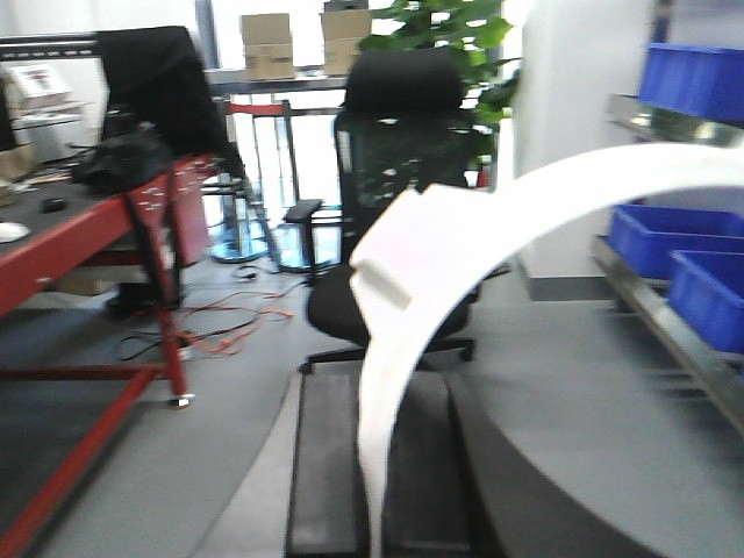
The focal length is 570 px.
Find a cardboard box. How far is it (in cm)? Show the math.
Pixel: (267, 35)
Edges: (244, 49), (291, 44)
Size in the image = sqrt((291 - 244)^2 + (49 - 44)^2) = 47 px
True size: about 21.4 cm
Depth = focal length * true size / size in the image = 570 * 21.4 / 47 = 259.5 cm
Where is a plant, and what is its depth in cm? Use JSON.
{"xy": [466, 28], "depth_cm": 251.4}
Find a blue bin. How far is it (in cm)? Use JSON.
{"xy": [706, 285], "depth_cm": 148.4}
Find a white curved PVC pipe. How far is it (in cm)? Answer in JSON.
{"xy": [466, 229], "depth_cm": 8.9}
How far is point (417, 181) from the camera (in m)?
1.875
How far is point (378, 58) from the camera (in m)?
1.830
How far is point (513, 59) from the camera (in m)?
2.536
